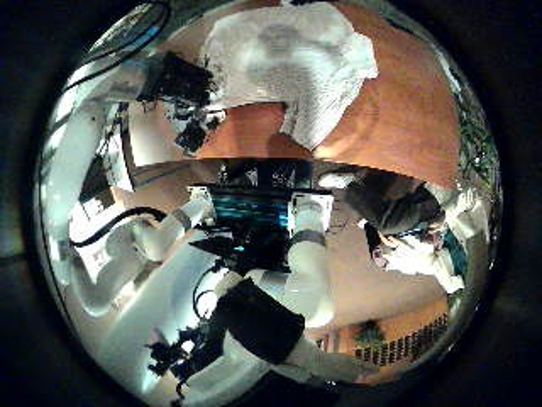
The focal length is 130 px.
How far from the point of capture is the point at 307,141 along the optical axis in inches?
10.96

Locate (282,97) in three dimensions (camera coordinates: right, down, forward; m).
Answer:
(0.034, -0.228, 0.235)

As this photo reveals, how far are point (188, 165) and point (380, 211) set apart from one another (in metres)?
1.839

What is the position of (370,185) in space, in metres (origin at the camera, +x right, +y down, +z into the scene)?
(0.876, -0.123, 0.892)

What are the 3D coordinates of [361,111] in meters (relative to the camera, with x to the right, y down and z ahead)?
(0.214, -0.201, 0.206)

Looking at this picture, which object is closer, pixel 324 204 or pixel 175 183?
pixel 324 204

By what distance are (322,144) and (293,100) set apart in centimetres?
12.1

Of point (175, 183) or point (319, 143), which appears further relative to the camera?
point (175, 183)

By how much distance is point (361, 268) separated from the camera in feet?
4.334

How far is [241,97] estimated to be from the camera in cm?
25.4

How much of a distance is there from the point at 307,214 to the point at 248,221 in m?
0.253

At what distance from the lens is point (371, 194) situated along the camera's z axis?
652 mm

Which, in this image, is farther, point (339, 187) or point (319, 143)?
point (339, 187)

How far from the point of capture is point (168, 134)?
1.270ft

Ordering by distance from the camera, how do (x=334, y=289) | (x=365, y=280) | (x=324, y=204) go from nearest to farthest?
(x=324, y=204), (x=365, y=280), (x=334, y=289)

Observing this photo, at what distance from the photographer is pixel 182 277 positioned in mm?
722

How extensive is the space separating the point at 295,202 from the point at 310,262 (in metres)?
0.219

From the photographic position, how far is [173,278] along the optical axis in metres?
0.693

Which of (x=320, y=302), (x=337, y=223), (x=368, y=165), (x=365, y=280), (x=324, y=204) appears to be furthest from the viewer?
(x=365, y=280)

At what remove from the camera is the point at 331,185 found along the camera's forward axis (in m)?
0.940

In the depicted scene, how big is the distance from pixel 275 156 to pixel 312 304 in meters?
0.321

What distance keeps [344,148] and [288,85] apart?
0.191 meters

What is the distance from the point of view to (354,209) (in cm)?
74.1
